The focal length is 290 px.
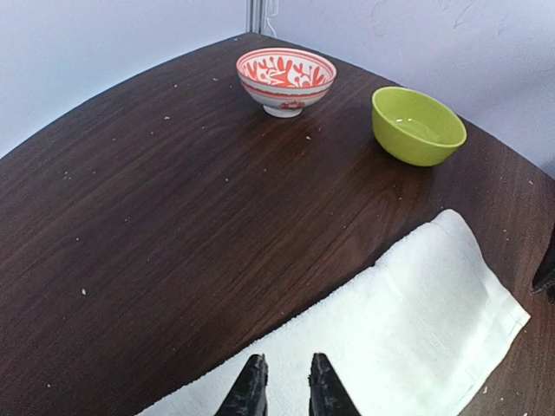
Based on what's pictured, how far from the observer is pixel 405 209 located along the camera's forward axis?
26.2cm

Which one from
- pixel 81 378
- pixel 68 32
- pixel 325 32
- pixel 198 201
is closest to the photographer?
pixel 81 378

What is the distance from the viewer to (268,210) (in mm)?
248

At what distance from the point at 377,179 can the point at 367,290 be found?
0.128 meters

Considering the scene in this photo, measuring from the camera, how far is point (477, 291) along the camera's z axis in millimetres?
203

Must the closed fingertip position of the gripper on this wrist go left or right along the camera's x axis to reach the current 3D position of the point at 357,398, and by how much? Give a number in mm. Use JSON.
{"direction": "right", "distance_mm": 46}

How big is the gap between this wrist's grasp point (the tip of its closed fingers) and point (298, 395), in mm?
88

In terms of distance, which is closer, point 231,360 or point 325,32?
point 231,360

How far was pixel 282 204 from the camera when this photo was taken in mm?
253

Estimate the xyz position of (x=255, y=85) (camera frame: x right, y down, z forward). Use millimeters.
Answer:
(-30, -134, 276)

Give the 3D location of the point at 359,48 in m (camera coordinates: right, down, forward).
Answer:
(0.146, -0.328, 0.493)

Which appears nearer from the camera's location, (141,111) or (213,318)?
(213,318)

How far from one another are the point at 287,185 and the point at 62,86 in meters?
0.386

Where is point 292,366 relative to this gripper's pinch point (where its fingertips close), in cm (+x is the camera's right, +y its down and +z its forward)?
(0.4, 4.2, 7.7)

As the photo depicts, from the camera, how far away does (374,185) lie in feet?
0.909

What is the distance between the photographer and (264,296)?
200mm

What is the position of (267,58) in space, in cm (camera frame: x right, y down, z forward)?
(-2.2, -20.2, 33.6)

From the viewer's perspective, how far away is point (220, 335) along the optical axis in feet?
0.590

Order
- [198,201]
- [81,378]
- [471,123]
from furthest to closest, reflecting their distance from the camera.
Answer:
[471,123] → [198,201] → [81,378]

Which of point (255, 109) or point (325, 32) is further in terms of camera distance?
point (325, 32)

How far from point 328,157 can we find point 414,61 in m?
0.320

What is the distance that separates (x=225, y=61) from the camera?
0.433m

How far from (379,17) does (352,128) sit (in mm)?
290

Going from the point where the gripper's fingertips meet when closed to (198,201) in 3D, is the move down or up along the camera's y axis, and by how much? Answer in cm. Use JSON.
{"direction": "up", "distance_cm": 6.6}

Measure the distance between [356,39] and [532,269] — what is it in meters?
0.491

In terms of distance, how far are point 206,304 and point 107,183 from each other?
0.542 feet

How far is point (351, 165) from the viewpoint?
11.51 inches
